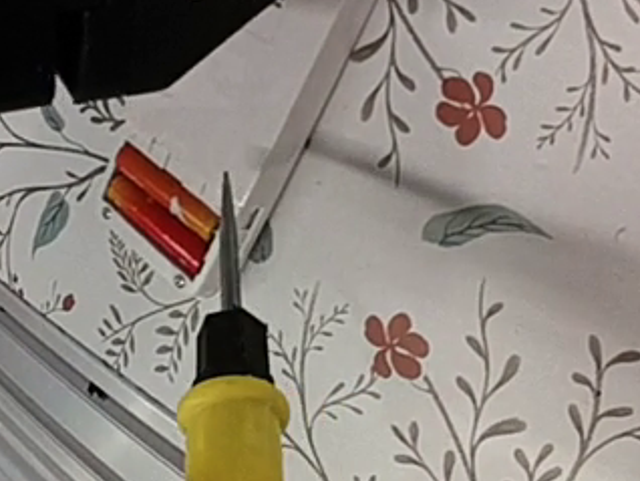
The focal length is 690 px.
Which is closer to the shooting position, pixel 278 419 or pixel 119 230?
pixel 278 419

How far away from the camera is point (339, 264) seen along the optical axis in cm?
18.5

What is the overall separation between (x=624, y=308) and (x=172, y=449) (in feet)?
0.50

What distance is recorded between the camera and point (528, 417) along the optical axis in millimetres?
159

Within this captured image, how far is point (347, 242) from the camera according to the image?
18.3 cm

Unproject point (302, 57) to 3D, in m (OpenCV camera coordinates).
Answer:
(-0.004, -0.047, 0.171)

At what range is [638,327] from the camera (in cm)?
14.4

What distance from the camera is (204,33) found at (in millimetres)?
123

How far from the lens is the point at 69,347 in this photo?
25.2cm

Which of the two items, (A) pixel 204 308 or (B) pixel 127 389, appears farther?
(B) pixel 127 389

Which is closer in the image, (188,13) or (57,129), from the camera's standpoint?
(188,13)

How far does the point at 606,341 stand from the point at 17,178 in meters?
0.23

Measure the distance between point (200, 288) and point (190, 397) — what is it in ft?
0.34

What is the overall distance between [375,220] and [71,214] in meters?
0.13

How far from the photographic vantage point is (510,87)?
155mm

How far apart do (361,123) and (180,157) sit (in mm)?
55

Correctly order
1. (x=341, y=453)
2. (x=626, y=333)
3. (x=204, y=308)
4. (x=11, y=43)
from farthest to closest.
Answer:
(x=204, y=308) > (x=341, y=453) > (x=626, y=333) > (x=11, y=43)

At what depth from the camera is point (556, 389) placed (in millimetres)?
155

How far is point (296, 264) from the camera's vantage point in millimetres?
192

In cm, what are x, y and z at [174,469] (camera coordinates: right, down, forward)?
(-4.9, 8.0, 22.6)

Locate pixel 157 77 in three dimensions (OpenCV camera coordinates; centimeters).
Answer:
(-2.9, -2.9, 11.9)

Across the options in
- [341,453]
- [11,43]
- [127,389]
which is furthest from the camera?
[127,389]

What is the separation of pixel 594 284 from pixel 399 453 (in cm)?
6.8
